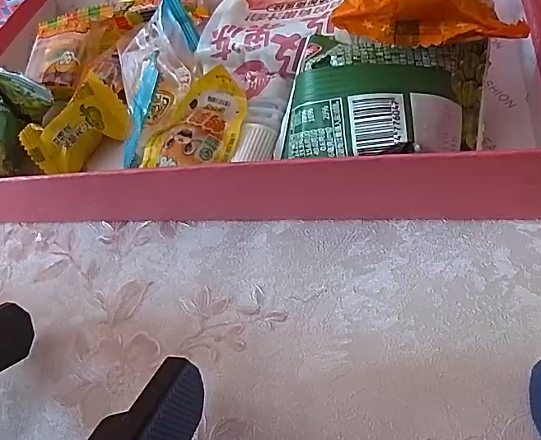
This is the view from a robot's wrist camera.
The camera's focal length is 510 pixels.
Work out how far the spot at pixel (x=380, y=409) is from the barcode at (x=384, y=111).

The distance is about 76 mm.

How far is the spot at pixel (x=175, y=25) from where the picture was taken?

Somewhere near 177 mm.

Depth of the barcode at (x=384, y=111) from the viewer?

The camera is 126 mm from the barcode at (x=384, y=111).

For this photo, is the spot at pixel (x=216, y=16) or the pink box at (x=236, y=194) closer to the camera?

Going with the pink box at (x=236, y=194).

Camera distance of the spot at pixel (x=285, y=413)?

Somewhere near 123 mm.

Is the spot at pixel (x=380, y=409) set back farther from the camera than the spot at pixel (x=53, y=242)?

nope

